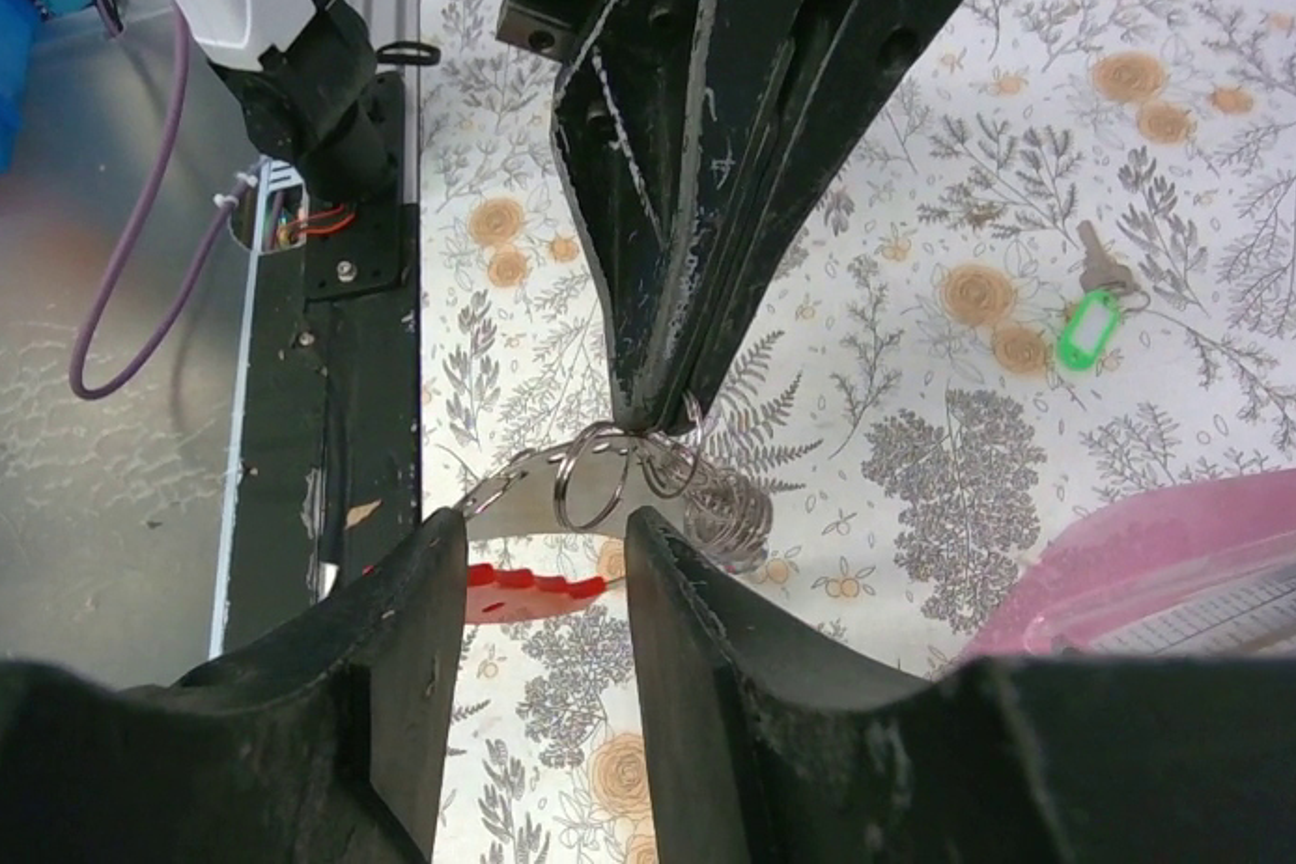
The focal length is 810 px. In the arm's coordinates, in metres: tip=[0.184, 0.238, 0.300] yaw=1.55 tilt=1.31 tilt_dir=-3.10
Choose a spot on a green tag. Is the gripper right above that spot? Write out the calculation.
Green tag: pixel (1084, 340)
Going straight down, the gripper lands at: (675, 697)
Error right in the picture ≈ 0.230 m
Error up in the picture ≈ 0.176 m
Picture right, in the arm's axes = (cos(yaw), sin(yaw)) = (cos(1.55), sin(1.55)) = (0.021, 1.000)
Picture up, in the arm's axes = (-sin(yaw), cos(yaw)) = (-1.000, 0.021)
Move = error right × picture right + error up × picture up = 0.230 × (0.021, 1.000) + 0.176 × (-1.000, 0.021) = (-0.171, 0.234) m
New position = tip + move = (0.184, 0.238) + (-0.171, 0.234) = (0.013, 0.472) m
Distance to move = √((-0.171)² + 0.234²) = 0.290 m
Lined up (within 0.02 m)? 0.290 ≥ 0.02, so no
